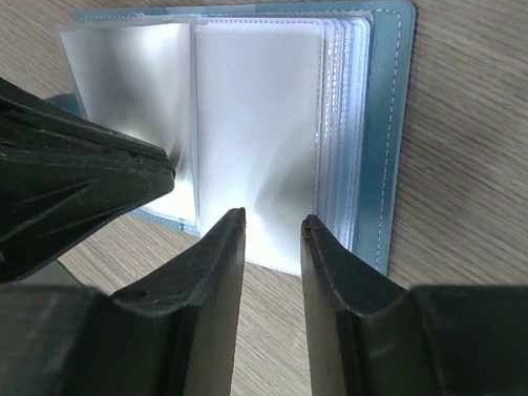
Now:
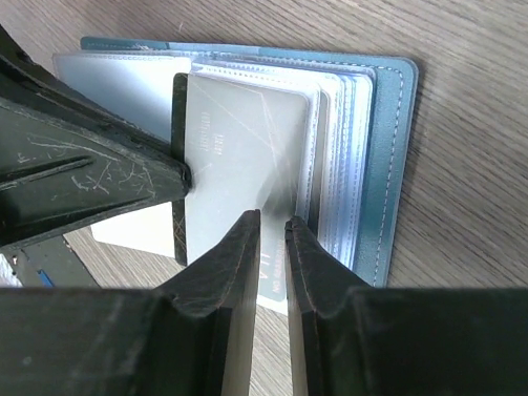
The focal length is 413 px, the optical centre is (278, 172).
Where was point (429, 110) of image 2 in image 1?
[422, 45]
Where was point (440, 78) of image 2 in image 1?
[429, 12]
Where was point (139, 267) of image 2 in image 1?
[124, 254]
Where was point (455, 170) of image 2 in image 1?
[450, 100]
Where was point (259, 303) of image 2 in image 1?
[263, 263]
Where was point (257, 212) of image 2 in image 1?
moved
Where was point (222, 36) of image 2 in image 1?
out of view
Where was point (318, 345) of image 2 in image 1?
on the gripper
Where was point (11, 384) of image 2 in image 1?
on the gripper
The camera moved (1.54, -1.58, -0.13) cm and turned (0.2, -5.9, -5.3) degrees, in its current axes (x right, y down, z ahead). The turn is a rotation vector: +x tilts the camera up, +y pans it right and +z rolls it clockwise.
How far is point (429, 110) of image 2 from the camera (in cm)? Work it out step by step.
Match in image 1: (422, 45)
Lens distortion: small
Corrected for the turn = (422, 45) rotated by (-0.2, 5.9, 5.3) degrees = (483, 57)
Shift in x = 483 - 429 = 54 px
Pixels from centre = 483 - 278 = 205 px
Depth = (focal length * move right - pixels from centre * move ahead) / shift = (413 * 1.54 - 205 * (-0.13)) / 54 = (636.02 - (-26.65)) / 54 = 662.67 / 54 = 12.3 cm
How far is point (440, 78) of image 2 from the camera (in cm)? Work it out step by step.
Match in image 1: (429, 12)
Lens distortion: small
Corrected for the turn = (429, 12) rotated by (-0.2, 5.9, 5.3) degrees = (494, 24)
Shift in x = 494 - 440 = 54 px
Pixels from centre = 494 - 278 = 216 px
Depth = (focal length * move right - pixels from centre * move ahead) / shift = (413 * 1.54 - 216 * (-0.13)) / 54 = (636.02 - (-28.08)) / 54 = 664.1 / 54 = 12.3 cm
